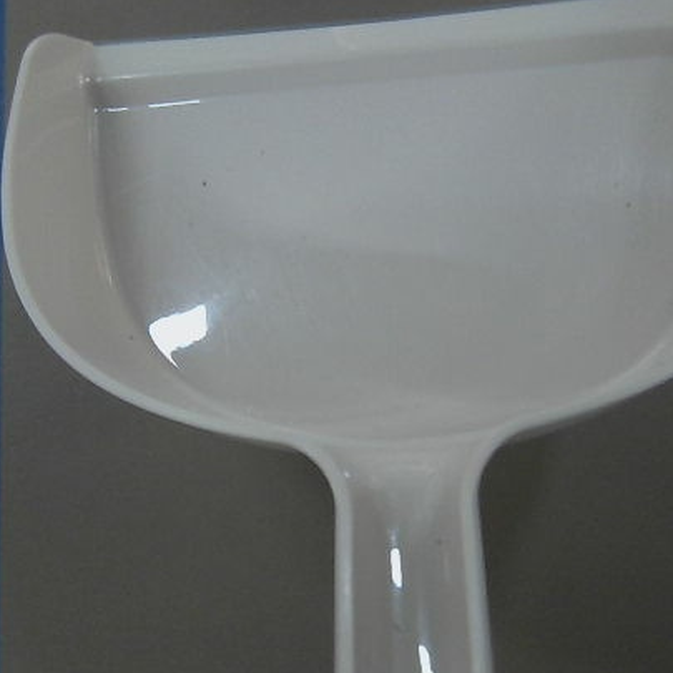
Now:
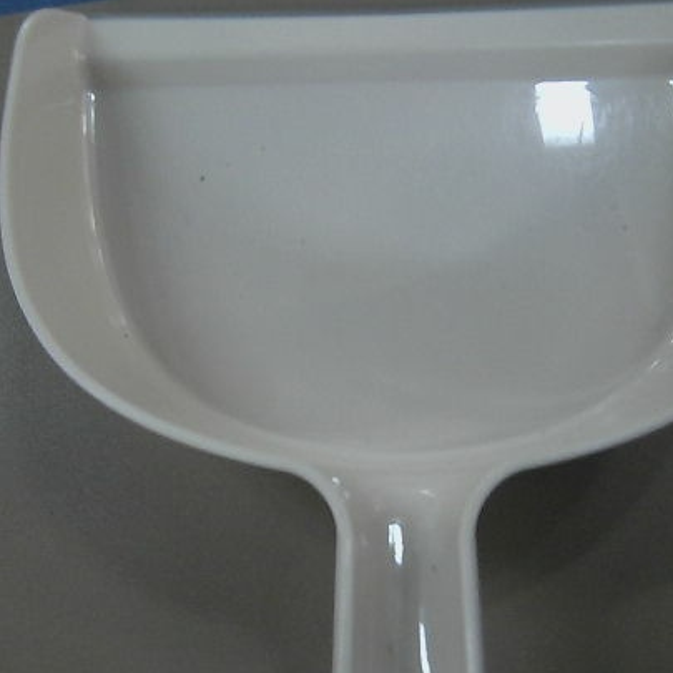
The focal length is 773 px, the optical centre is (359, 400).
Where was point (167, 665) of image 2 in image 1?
[246, 468]
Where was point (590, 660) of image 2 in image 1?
[551, 473]
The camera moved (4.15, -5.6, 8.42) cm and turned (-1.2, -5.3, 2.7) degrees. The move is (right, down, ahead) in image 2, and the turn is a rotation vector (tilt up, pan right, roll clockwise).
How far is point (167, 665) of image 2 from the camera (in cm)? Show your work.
Same point in image 1: (246, 468)
Lens distortion: small
With the camera's turn undone = (246, 468) rotated by (1.2, 5.3, -2.7) degrees = (321, 455)
Shift in y = 455 - 665 = -210 px
Pixels from centre = 455 - 400 = 55 px
Depth = (focal length * move down - pixels from centre * move ahead) / shift = (773 * (-5.6) - 55 * 8.42) / (-210) = (-4328.8 - 463.1) / (-210) = -4791.9 / (-210) = 22.8 cm
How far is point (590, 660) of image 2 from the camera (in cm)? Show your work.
Same point in image 1: (551, 473)
Lens distortion: small
With the camera's turn undone = (551, 473) rotated by (1.2, 5.3, -2.7) degrees = (631, 447)
Shift in y = 447 - 660 = -213 px
Pixels from centre = 447 - 400 = 47 px
Depth = (focal length * move down - pixels from centre * move ahead) / shift = (773 * (-5.6) - 47 * 8.42) / (-213) = (-4328.8 - 395.74) / (-213) = -4724.54 / (-213) = 22.2 cm
